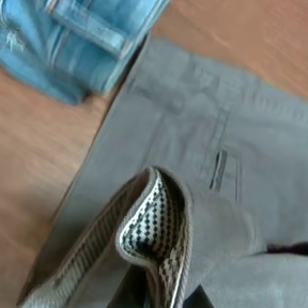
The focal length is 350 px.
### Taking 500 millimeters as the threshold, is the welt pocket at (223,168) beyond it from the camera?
no

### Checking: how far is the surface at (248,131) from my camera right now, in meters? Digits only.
0.306

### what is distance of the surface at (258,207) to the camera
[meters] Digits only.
0.292

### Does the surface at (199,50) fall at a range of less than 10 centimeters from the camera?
no

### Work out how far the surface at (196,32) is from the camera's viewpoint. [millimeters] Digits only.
312

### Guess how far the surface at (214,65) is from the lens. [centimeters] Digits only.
31.2

